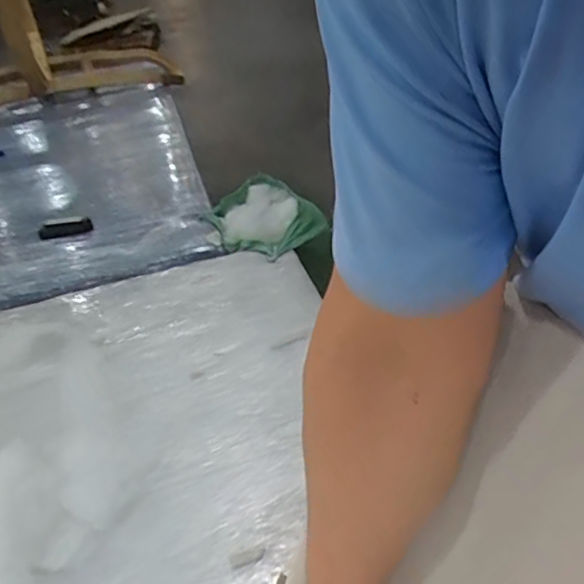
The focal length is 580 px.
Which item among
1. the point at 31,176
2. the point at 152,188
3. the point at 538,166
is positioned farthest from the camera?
the point at 31,176

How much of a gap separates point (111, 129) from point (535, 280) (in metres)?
1.791

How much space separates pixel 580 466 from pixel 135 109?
1928 mm

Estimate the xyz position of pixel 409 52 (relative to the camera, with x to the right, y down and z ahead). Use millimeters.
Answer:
(46, -93, 224)

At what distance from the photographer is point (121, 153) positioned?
5.476 feet

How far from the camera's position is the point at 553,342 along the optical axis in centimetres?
33.9

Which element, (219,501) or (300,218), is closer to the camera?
(219,501)

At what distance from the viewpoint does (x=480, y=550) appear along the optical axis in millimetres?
368

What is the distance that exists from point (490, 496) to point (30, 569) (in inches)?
19.86

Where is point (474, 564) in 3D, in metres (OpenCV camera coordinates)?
(0.118, 0.175, 0.371)

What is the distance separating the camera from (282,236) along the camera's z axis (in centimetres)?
112.2

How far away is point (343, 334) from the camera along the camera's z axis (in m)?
0.325

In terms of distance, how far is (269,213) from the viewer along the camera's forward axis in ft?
3.869

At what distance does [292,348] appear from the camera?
0.879 m

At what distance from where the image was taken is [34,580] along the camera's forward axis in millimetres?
603

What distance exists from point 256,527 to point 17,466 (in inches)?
12.25

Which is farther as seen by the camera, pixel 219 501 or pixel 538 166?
pixel 219 501

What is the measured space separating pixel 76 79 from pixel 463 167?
229.7 cm

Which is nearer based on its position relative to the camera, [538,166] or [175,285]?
[538,166]

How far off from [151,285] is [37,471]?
435mm

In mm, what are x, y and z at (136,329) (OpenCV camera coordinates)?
(-253, 61, 938)

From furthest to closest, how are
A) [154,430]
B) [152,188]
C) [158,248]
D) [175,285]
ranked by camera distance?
1. [152,188]
2. [158,248]
3. [175,285]
4. [154,430]

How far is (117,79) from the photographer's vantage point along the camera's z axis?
221.0cm
